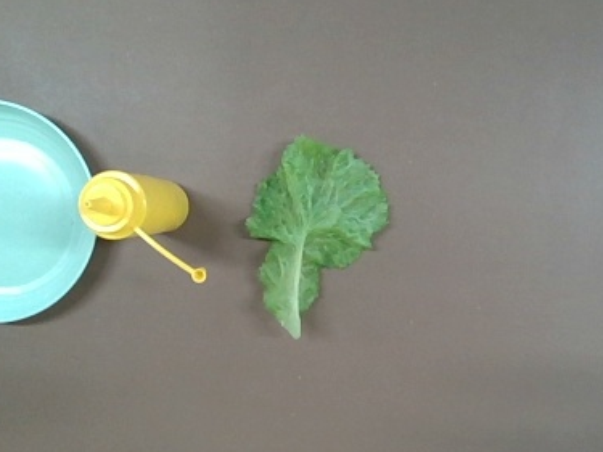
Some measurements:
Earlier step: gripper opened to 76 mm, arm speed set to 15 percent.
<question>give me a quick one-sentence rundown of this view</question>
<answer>A yellow squeeze bottle sits between a partly visible light teal plate and a green leaf on a plain brownish-gray surface.</answer>
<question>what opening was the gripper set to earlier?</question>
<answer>The gripper was opened to 76 mm.</answer>
<question>what's the real distance the point at <322, 23> to the point at <303, 106>
I need it in cm. No need to be exact.</question>
<answer>Around 8 centimetres.</answer>
<question>The yellow squeeze bottle @ <132, 206> — depth? I need it in cm. No need to be exact.</question>
<answer>Around 43 centimetres.</answer>
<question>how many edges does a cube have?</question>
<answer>A cube has 12 edges.</answer>
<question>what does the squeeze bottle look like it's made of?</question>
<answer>Plastic, by the look of it</answer>
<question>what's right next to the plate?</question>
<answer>The yellow squeeze bottle is right next to the plate.</answer>
<question>Let me know the depth of the lettuce leaf @ <312, 226>. I need it in cm. No need to be exact.</question>
<answer>Around 55 centimetres.</answer>
